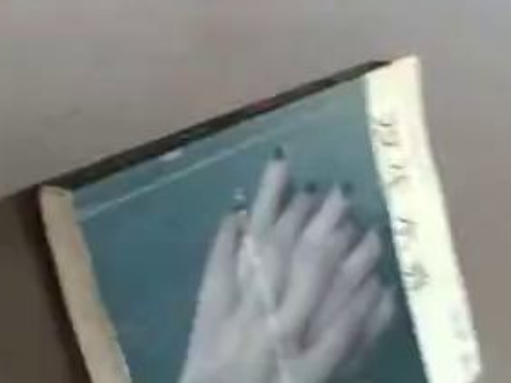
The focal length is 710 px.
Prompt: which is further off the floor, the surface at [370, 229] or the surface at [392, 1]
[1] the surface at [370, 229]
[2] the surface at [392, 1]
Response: 1

